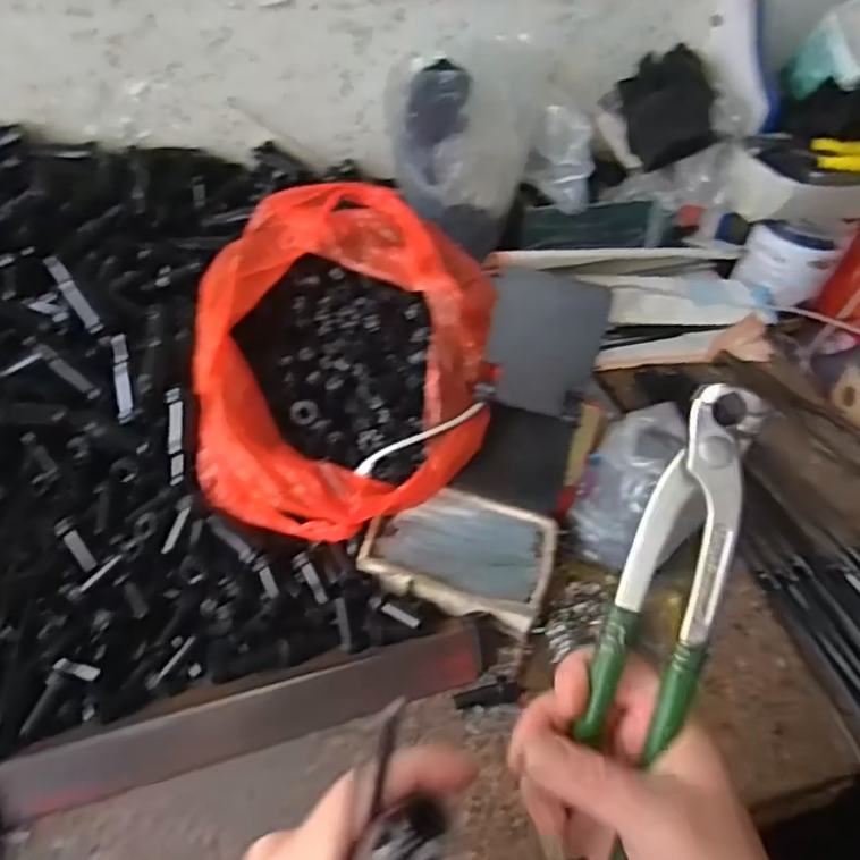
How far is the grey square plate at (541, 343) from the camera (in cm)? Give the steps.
Endpoints: (548, 272), (548, 416)
Actual size ~ 10.2 cm
Size in pixels = 416 - 272 = 144 px
Focal length ~ 730 px
Depth = focal length * actual size / size in pixels = 730 * 10.2 / 144 = 51.7 cm
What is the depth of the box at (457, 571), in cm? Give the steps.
Endpoints: (369, 525), (550, 581)
Actual size ~ 13.5 cm
Size in pixels = sqrt((550 - 369)**2 + (581 - 525)**2) = 189 px
Depth = focal length * actual size / size in pixels = 730 * 13.5 / 189 = 52.1 cm
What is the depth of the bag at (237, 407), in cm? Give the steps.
Endpoints: (343, 183), (343, 541)
Actual size ~ 26.6 cm
Size in pixels = 541 - 183 = 358 px
Depth = focal length * actual size / size in pixels = 730 * 26.6 / 358 = 54.2 cm
